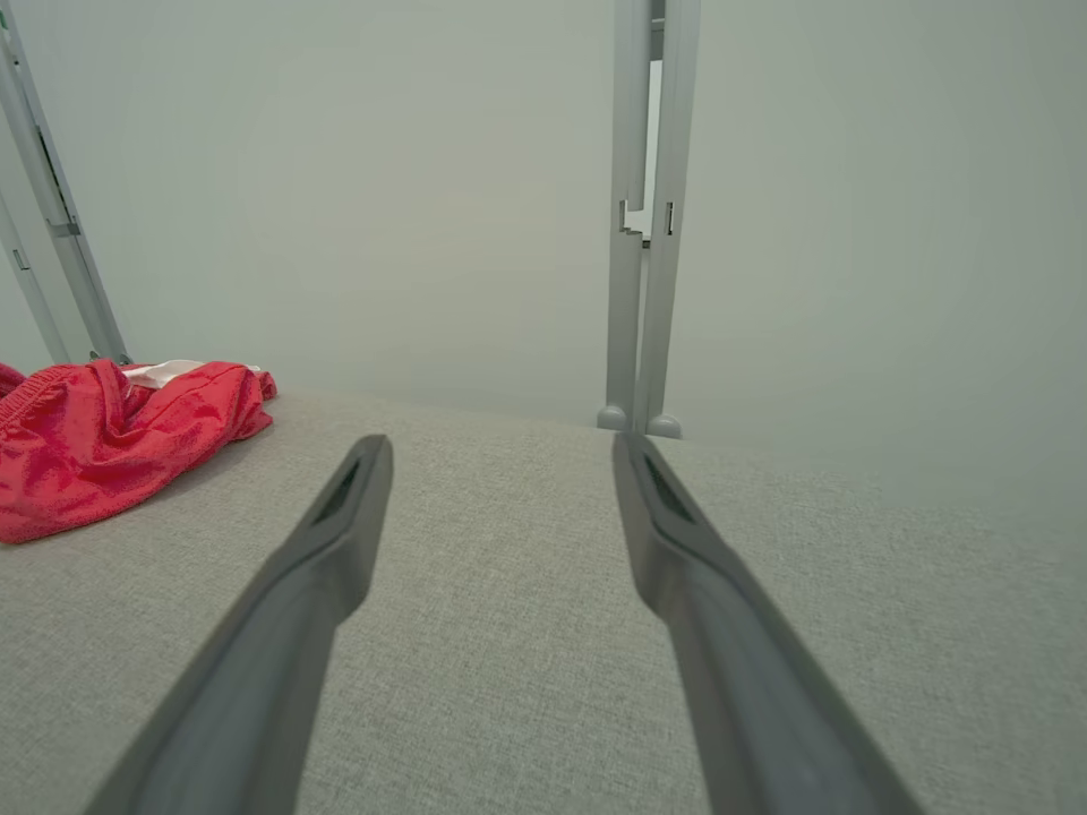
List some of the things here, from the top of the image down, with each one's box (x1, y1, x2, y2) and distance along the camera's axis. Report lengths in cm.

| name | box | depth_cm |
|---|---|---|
| grey metal post | [633, 0, 700, 438] | 55.6 |
| grey metal post | [597, 0, 651, 430] | 57.0 |

